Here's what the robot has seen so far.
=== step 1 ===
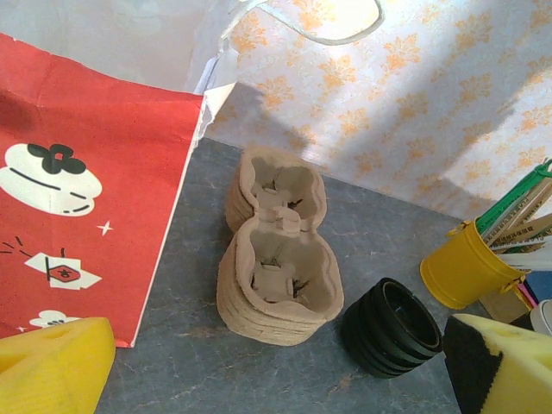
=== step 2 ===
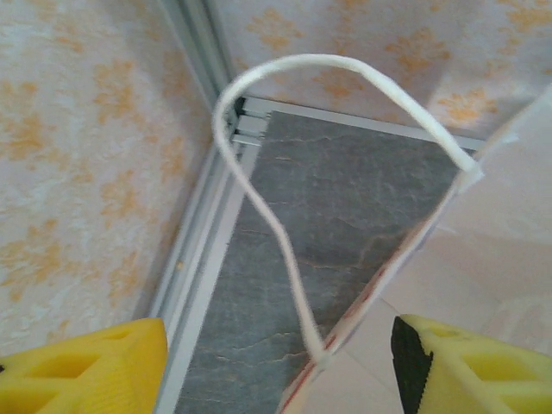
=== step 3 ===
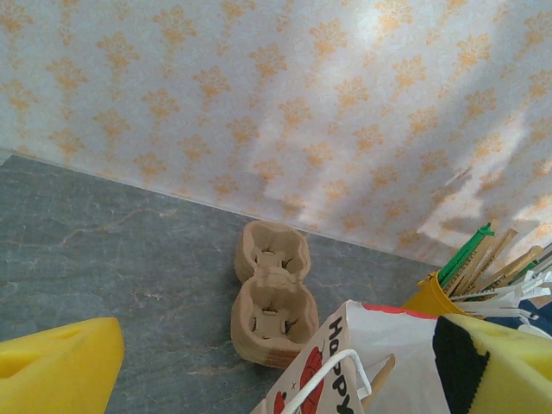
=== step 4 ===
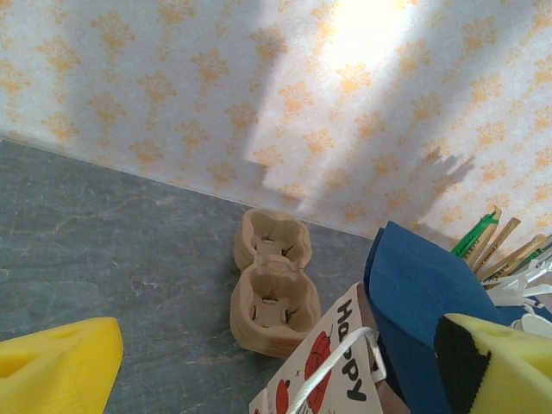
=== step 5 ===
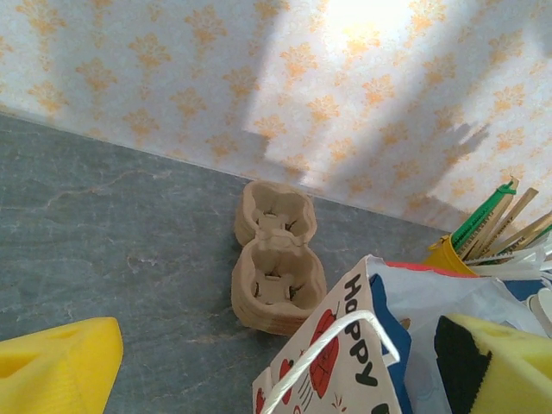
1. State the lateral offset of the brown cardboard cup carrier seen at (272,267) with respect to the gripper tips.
The lateral offset of the brown cardboard cup carrier seen at (272,267) from the gripper fingertips is 0.004m to the left.
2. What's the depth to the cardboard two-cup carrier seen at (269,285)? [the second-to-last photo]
Judging by eye, the cardboard two-cup carrier seen at (269,285) is 0.460m from the camera.
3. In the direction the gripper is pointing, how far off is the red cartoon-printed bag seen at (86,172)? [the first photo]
For the fingertips to be even with the red cartoon-printed bag seen at (86,172), the arm must advance 0.070m.
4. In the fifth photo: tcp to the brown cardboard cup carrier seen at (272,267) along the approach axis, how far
For the fingertips to be even with the brown cardboard cup carrier seen at (272,267), the arm must advance 0.296m.
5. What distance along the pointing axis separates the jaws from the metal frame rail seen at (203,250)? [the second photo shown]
Along the tool axis, the metal frame rail seen at (203,250) sits beyond the tool tip by 0.259m.
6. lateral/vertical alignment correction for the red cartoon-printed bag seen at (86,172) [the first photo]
The planar move that aligns the end effector with the red cartoon-printed bag seen at (86,172) is 0.084m to the left and 0.021m up.
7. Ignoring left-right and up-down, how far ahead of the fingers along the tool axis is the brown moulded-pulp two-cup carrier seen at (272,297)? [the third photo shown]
Measured along the approach axis, the fingertips are short of the brown moulded-pulp two-cup carrier seen at (272,297) by 0.302m.
